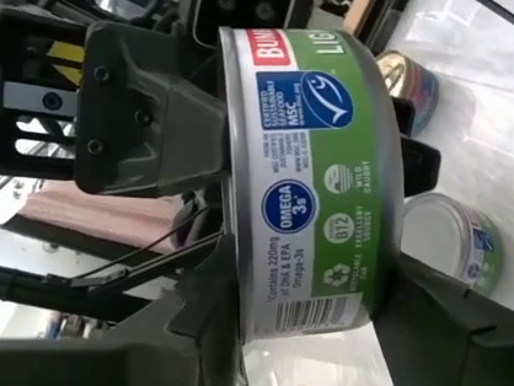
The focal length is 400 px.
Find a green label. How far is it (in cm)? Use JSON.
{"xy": [308, 175], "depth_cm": 8.4}
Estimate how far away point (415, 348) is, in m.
0.08
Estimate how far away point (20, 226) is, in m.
2.58
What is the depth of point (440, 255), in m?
0.27
